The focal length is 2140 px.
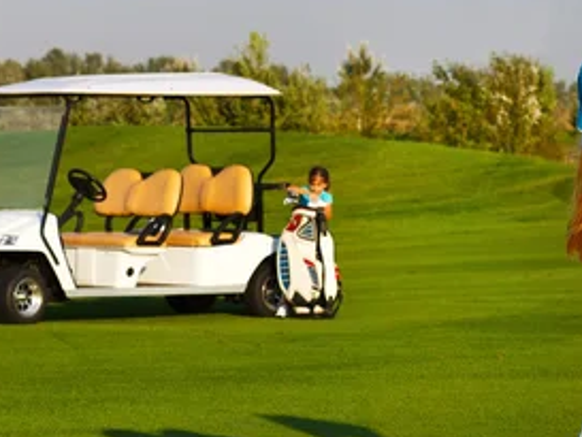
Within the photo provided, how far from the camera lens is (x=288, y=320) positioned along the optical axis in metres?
20.5

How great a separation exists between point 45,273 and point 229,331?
2.23 m

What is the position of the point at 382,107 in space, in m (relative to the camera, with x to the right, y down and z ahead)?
(2.64, -3.19, 61.54)

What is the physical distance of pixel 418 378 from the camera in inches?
596

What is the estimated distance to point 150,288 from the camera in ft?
68.1

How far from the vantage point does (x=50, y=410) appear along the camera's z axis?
44.8 feet

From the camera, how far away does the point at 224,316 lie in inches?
848

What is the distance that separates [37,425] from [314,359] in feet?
13.5

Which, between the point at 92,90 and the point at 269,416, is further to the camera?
the point at 92,90

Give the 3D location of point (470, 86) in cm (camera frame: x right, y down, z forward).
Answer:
(513, -379, 6118)

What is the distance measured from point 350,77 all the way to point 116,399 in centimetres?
5252

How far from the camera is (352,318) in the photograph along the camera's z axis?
2061 cm

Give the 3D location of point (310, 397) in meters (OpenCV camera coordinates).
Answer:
(0.13, 1.18, 14.10)

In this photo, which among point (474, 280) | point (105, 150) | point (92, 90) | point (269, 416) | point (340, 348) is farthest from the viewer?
point (105, 150)

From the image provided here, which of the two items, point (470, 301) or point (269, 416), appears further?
point (470, 301)

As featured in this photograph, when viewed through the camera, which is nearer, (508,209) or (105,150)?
(508,209)

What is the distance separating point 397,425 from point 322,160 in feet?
116

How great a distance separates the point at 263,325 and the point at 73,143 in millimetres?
32388

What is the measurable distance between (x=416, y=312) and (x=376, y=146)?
92.4 feet

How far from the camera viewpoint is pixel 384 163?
4772cm

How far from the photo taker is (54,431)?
12.6m

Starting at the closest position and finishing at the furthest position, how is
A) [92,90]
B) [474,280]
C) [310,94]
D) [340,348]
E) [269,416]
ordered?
[269,416], [340,348], [92,90], [474,280], [310,94]

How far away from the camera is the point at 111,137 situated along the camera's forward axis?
171 ft
